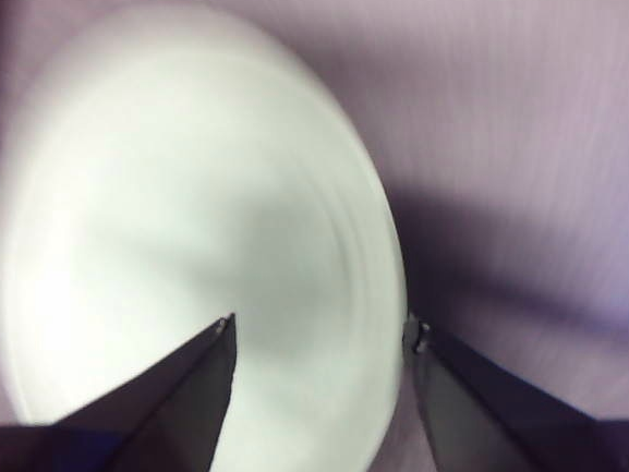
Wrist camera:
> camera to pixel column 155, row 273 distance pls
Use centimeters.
Its depth is about 22.4 centimeters.
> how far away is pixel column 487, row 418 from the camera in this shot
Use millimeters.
Roughly 78 millimeters from the viewpoint.
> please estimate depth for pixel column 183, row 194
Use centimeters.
Close to 21.5 centimeters.
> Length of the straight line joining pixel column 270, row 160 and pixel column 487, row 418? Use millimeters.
approx 137 millimeters
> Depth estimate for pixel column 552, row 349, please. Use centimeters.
Somewhere near 16.3 centimeters.
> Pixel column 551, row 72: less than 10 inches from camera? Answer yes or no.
yes
